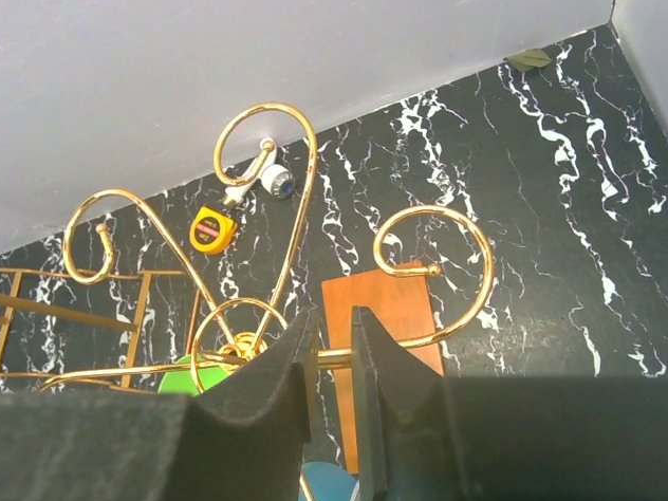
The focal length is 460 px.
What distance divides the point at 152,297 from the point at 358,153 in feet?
1.14

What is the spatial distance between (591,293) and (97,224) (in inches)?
26.54

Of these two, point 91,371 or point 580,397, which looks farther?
point 91,371

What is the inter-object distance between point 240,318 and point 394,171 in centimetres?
27.0

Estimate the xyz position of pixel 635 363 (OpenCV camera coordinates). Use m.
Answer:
(0.296, 0.110, 0.440)

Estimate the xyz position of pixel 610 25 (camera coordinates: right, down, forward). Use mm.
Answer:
(327, -266, 535)

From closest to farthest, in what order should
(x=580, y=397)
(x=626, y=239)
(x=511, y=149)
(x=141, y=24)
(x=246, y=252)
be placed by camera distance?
(x=580, y=397), (x=141, y=24), (x=626, y=239), (x=511, y=149), (x=246, y=252)

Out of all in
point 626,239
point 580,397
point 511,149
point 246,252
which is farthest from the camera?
point 246,252

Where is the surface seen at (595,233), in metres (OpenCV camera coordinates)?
(0.278, -0.019, 0.482)

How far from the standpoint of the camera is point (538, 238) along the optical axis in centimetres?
49.9

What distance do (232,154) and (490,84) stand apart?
1.156 ft

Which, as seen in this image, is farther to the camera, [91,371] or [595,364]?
[91,371]

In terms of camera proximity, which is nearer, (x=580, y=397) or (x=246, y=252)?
(x=580, y=397)

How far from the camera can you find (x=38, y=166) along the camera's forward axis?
578mm

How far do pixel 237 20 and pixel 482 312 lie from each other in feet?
1.29

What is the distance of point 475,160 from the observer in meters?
0.54

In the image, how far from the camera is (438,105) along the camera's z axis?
578 millimetres

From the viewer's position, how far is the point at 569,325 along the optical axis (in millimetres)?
467

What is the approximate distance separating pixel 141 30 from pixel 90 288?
0.40 metres

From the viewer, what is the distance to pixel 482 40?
539mm

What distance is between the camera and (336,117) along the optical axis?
611mm

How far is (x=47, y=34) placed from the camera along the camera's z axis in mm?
419

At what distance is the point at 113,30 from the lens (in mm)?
429
